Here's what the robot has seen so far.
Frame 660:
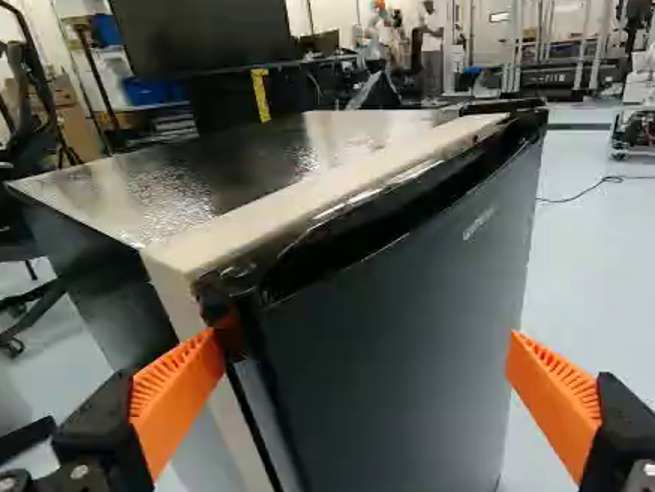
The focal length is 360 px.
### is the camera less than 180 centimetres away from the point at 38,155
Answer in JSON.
{"value": true}

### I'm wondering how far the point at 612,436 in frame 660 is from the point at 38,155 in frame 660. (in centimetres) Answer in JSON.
{"value_cm": 159.7}

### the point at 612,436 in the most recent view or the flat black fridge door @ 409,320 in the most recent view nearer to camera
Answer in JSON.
{"value": "point at 612,436 in the most recent view"}

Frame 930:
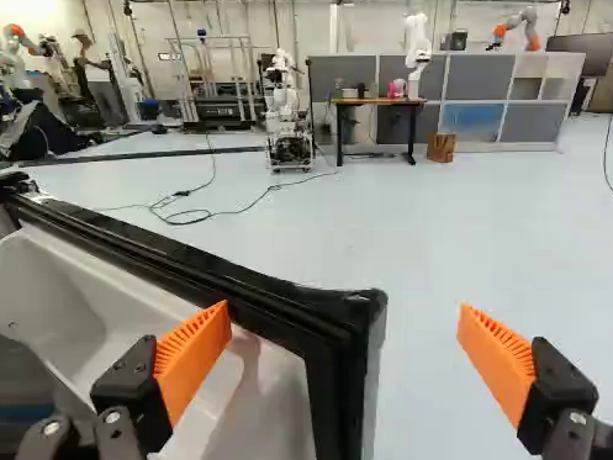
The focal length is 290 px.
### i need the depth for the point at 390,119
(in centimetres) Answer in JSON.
{"value_cm": 372.9}

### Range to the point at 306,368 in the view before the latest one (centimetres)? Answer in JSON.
{"value_cm": 17.6}

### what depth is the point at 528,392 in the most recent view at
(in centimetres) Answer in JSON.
{"value_cm": 10.2}

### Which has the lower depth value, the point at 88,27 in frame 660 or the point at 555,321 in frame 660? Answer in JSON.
{"value": "point at 555,321 in frame 660"}

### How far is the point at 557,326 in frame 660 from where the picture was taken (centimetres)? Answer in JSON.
{"value_cm": 117.2}

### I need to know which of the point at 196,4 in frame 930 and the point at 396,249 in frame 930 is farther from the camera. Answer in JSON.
{"value": "point at 196,4 in frame 930"}

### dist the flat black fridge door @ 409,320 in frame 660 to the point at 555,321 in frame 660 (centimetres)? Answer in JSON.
{"value_cm": 124.0}

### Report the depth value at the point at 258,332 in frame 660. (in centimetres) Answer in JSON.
{"value_cm": 15.3}

